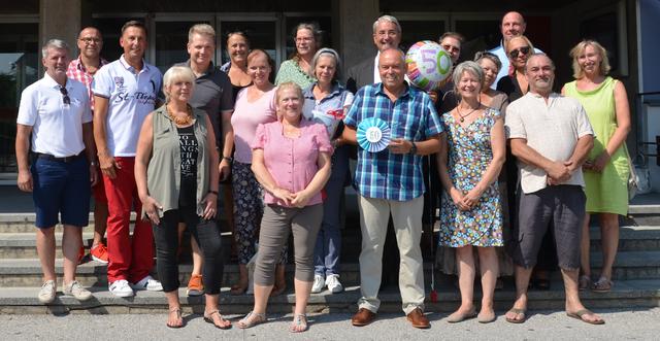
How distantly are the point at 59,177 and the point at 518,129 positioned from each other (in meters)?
3.21

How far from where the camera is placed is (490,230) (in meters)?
4.31

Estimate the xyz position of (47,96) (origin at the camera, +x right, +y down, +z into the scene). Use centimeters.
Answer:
(-197, -52, 439)

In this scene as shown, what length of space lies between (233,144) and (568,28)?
7316mm

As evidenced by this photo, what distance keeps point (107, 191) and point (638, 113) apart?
6.77 meters

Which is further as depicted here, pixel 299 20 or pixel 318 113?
pixel 299 20

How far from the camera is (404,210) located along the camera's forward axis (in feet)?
14.0

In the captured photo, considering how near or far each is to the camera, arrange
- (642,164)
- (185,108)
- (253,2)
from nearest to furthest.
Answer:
(185,108) → (642,164) → (253,2)

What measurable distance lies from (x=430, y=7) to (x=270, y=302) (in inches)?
270

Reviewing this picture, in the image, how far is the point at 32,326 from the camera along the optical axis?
14.2ft

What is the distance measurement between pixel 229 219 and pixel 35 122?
158cm

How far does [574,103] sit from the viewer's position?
434 cm

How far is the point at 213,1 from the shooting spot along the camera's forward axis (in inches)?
378

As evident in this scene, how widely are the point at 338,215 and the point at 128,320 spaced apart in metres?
1.67

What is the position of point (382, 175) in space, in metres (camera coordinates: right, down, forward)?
(0.35, 0.03, 4.21)

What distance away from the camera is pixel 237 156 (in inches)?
179

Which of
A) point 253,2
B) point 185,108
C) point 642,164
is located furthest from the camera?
point 253,2

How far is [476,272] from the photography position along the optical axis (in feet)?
15.3

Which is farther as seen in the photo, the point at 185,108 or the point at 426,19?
the point at 426,19

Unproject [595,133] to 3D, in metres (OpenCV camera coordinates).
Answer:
(1.97, -0.28, 4.67)

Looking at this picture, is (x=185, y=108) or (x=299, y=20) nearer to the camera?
(x=185, y=108)

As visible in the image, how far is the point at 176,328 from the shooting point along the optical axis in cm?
428

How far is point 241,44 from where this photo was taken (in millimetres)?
4789
